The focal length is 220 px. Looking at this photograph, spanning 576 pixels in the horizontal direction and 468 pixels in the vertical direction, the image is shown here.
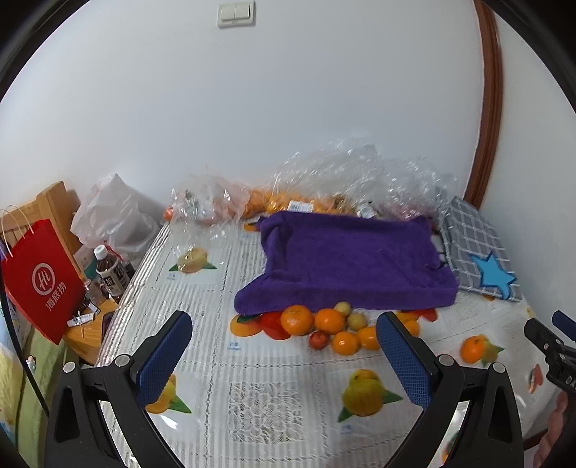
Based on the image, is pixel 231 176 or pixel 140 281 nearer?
pixel 140 281

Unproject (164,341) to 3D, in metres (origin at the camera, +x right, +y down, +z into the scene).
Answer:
(-0.051, 0.039, 0.078)

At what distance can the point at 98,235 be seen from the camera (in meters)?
0.413

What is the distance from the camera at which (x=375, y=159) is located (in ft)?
1.652

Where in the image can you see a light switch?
(239, 14)

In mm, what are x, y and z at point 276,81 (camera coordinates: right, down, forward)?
(-20, -402, 415)

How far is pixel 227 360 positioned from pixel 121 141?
64.0 cm

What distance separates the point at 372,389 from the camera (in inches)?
8.29

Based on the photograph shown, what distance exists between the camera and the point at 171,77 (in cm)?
37.4

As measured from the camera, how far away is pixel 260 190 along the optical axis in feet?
1.756

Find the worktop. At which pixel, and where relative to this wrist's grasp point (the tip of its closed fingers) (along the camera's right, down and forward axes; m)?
(266, 400), offset (-0.020, 0.132, 0.073)

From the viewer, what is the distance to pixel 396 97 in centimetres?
43.1

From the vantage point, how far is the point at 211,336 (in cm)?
26.7

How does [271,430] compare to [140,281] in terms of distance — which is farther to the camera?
[140,281]

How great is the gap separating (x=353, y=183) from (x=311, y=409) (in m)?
0.488

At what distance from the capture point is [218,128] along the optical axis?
477 millimetres

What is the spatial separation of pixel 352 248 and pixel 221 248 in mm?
255

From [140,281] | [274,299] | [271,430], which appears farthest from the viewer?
[140,281]

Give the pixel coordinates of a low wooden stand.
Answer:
(90, 334)

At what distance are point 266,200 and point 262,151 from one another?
13.3 cm
